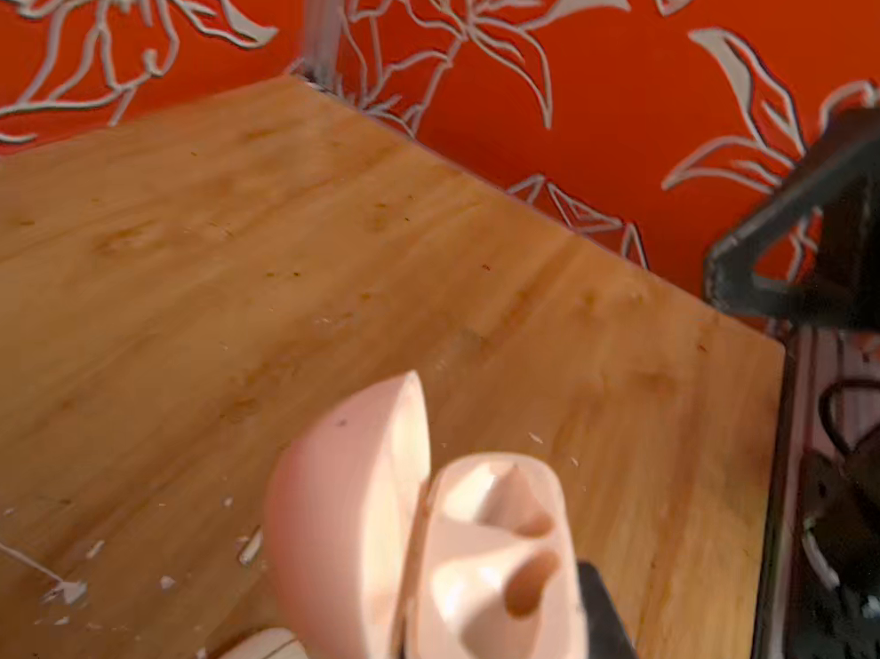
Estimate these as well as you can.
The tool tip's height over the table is 263 mm.
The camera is 357 mm above the table.
